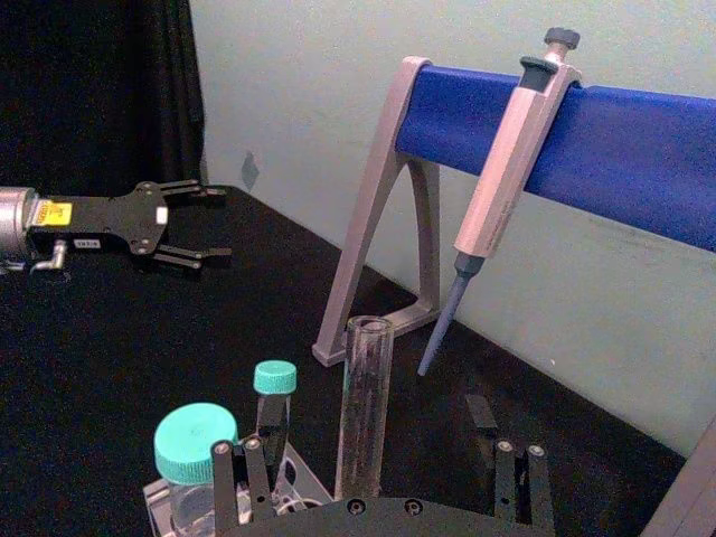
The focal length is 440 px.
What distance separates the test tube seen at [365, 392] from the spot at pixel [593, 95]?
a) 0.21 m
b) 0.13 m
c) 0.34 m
a
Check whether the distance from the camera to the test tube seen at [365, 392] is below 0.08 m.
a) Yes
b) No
b
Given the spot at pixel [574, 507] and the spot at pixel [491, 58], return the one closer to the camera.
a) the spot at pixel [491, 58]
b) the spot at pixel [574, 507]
b
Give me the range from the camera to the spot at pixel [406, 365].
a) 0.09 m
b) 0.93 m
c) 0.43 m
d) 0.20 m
c
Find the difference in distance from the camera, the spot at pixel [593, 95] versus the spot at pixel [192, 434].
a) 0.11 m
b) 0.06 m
b
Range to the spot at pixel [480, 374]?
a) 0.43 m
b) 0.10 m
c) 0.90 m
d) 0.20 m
a
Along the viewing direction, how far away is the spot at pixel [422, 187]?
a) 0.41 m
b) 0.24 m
a
